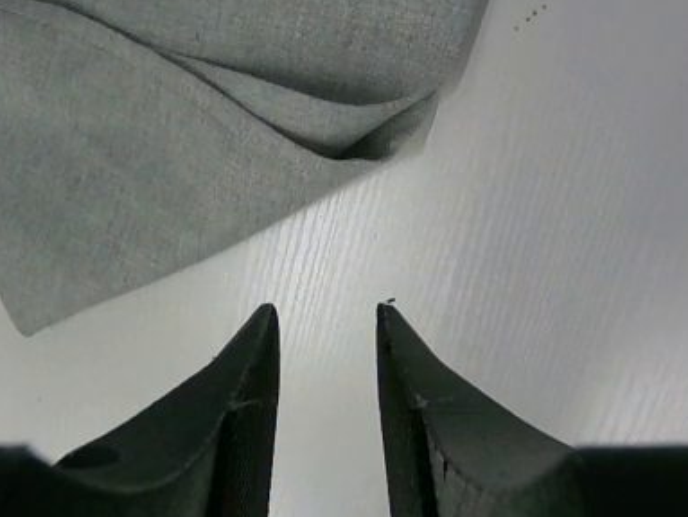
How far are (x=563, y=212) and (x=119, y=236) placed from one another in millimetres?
209

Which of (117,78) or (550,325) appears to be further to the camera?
(117,78)

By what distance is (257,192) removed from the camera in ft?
1.016

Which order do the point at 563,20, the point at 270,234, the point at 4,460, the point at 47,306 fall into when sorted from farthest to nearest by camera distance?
1. the point at 47,306
2. the point at 270,234
3. the point at 563,20
4. the point at 4,460

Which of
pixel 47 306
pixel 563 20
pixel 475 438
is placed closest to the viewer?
pixel 475 438

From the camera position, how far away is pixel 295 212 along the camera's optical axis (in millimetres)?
306

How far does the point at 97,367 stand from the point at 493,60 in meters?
0.252

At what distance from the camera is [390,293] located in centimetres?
29.8

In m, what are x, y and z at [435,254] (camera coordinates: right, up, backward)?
(0.037, 0.002, -0.287)

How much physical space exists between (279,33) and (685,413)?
0.716ft

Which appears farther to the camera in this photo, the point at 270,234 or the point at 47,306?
the point at 47,306

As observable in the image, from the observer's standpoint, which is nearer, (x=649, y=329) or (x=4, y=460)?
(x=4, y=460)

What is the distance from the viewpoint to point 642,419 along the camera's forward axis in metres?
0.273

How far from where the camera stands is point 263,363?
0.123 meters

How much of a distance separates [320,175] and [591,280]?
116 mm

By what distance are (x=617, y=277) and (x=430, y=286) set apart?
7.2 centimetres

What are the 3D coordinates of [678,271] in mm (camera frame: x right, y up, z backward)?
(121, -5, -255)

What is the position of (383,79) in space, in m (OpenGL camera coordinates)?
(0.016, 0.072, -0.277)

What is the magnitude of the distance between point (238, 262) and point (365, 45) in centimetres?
11.4

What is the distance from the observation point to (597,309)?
26.9 centimetres

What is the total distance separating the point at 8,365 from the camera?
15.59 inches

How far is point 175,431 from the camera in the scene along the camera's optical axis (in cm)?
8.5

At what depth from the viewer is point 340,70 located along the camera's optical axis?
0.928ft
